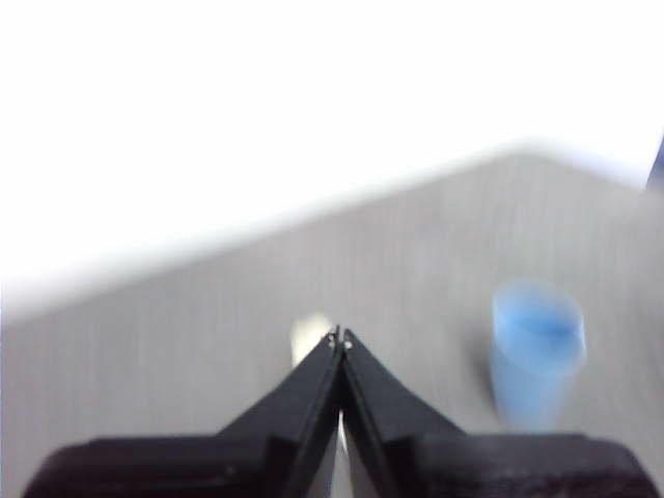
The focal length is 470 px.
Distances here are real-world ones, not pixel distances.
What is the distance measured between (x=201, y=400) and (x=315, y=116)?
52.2 centimetres

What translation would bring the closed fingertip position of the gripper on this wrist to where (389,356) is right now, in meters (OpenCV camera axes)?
(0.061, 0.104, 0.443)

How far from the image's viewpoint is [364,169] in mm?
954

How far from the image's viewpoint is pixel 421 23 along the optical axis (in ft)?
2.751

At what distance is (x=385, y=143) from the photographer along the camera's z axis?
37.28 inches

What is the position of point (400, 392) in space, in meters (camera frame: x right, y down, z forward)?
(0.012, 0.028, 0.094)

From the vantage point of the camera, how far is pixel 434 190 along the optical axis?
92.6cm

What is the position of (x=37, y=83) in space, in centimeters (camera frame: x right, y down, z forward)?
(-38.3, -21.1, 60.0)

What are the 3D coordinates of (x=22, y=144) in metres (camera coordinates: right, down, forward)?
(-0.422, -0.140, 0.628)

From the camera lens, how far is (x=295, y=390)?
94 millimetres

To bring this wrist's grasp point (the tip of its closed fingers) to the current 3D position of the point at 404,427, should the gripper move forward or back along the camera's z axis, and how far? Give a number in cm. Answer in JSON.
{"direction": "back", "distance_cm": 5.3}

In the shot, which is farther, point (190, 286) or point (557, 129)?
point (557, 129)

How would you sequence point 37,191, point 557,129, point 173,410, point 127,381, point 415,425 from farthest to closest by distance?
point 557,129
point 37,191
point 127,381
point 173,410
point 415,425

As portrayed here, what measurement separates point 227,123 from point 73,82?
0.220m

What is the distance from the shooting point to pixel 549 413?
483mm

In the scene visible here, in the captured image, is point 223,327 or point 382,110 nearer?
point 223,327

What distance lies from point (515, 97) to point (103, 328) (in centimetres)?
93.5

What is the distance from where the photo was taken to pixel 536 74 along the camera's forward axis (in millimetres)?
1045

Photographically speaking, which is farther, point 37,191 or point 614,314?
point 37,191

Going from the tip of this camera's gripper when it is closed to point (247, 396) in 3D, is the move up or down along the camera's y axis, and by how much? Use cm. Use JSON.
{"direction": "down", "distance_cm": 13.8}

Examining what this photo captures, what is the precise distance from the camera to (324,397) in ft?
0.318

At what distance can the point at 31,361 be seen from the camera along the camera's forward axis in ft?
1.893

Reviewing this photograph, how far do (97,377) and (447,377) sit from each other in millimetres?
409

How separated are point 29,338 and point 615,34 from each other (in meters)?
1.285

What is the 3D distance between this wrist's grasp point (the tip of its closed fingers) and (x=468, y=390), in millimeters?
444

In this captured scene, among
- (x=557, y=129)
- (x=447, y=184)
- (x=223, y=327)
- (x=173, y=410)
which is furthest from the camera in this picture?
(x=557, y=129)

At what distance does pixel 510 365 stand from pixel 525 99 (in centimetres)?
81.0
